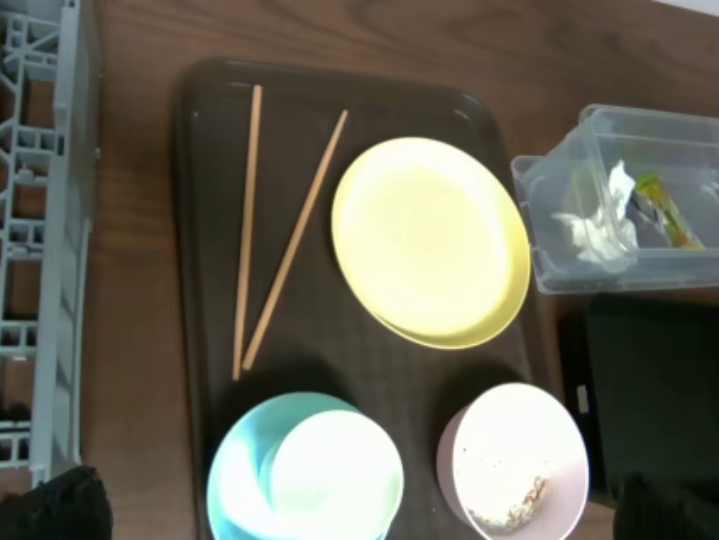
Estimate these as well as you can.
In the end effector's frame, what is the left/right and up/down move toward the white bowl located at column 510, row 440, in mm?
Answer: To line the gripper up with the white bowl located at column 510, row 440 in its own frame, it should move 121 mm to the right and 218 mm down.
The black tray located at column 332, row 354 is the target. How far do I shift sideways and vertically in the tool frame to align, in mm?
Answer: To center the black tray located at column 332, row 354 on the tool axis, the gripper moves 19 mm to the left and 146 mm down.
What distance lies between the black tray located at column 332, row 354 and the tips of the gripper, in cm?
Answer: It measures 32.5 cm.
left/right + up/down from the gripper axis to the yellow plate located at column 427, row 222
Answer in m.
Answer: It's 0.060 m to the right and 0.075 m down in the gripper's frame.
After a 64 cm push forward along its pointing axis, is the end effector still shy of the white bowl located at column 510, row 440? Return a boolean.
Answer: False
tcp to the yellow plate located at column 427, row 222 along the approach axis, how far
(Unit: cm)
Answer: 39.4 cm from the fingertips.
